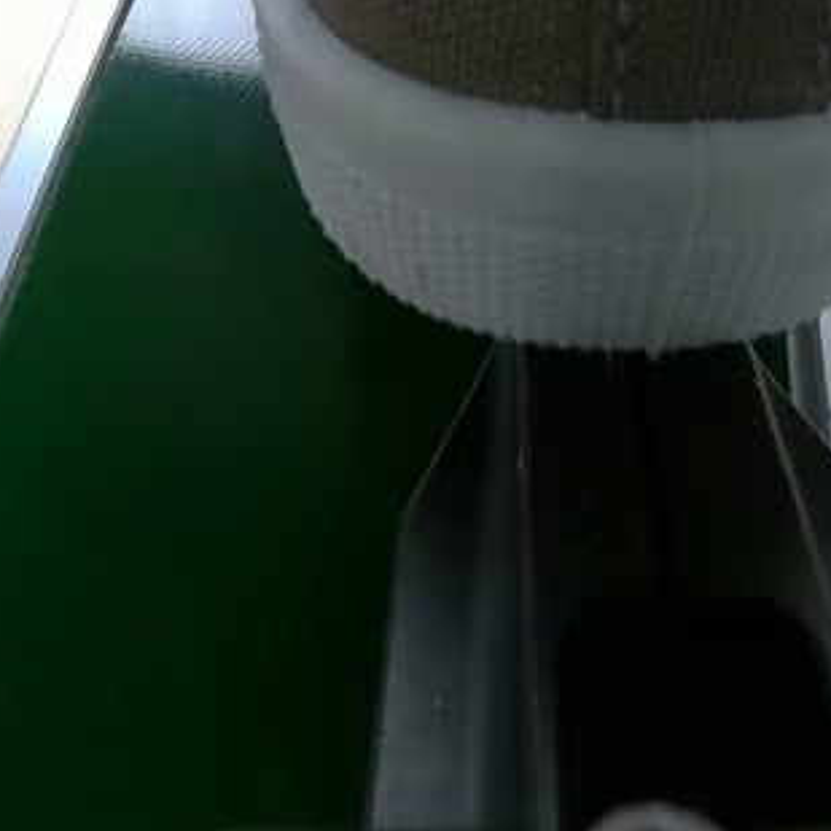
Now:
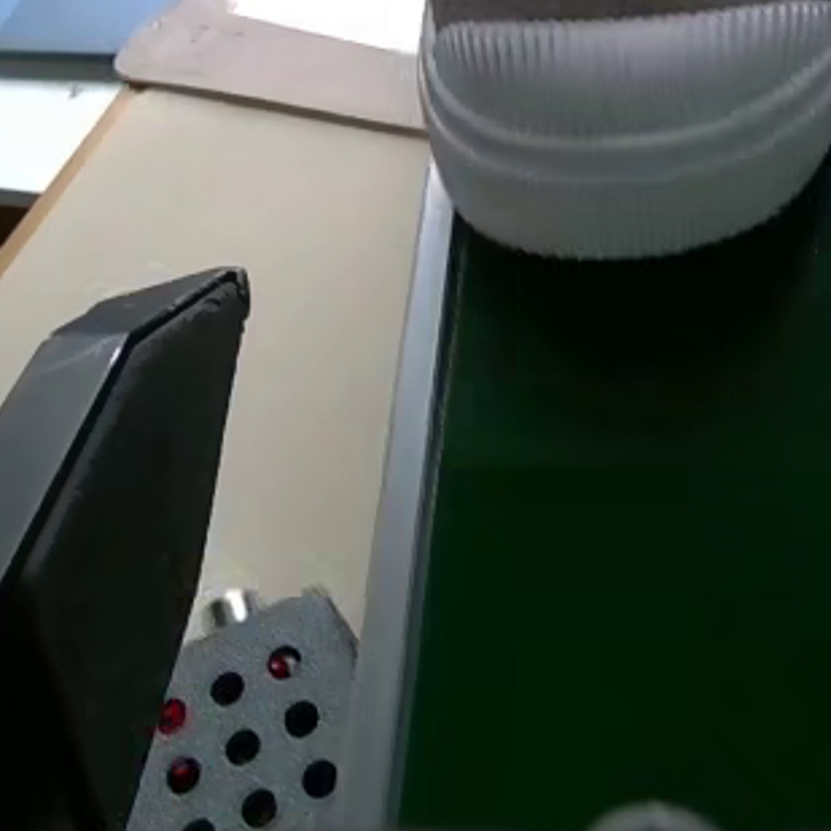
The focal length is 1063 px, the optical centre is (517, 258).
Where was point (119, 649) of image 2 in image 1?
on the gripper
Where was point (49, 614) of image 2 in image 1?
on the gripper
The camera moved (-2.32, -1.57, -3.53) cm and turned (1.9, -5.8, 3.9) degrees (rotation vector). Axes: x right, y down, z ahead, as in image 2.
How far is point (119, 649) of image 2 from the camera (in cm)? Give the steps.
Match in image 1: it moves with the camera, so can't triangulate
Depth ≈ 7.0 cm
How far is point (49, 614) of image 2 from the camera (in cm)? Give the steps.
Match in image 1: it moves with the camera, so can't triangulate
Depth ≈ 6.1 cm
